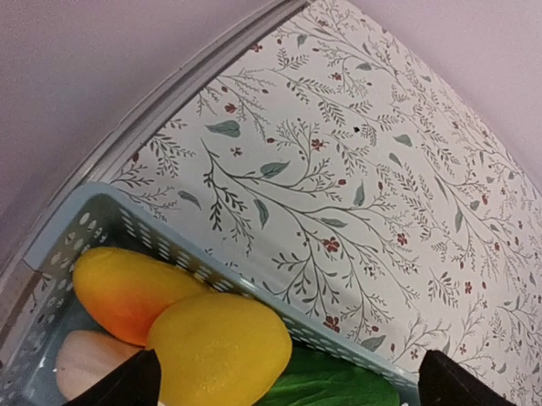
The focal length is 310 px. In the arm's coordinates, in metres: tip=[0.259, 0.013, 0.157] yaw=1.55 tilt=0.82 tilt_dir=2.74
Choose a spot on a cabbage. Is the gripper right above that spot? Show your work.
Cabbage: pixel (324, 396)
Going straight down, the gripper lands at: (251, 352)
Error right in the image ~ 0.059 m
Error up in the image ~ -0.039 m
Image right, in the arm's axes = (cos(yaw), sin(yaw)) = (cos(1.55), sin(1.55)) = (0.021, 1.000)
Image up, in the arm's axes = (-sin(yaw), cos(yaw)) = (-1.000, 0.021)
Move = error right * image right + error up * image up = 0.059 * (0.021, 1.000) + (-0.039) * (-1.000, 0.021) = (0.040, 0.058) m
Target = tip + move = (0.259, 0.013) + (0.040, 0.058) = (0.299, 0.071) m
Distance to move = sqrt(0.040**2 + 0.058**2) = 0.070 m
Lined up (within 0.02 m)? 0.070 >= 0.02, so no
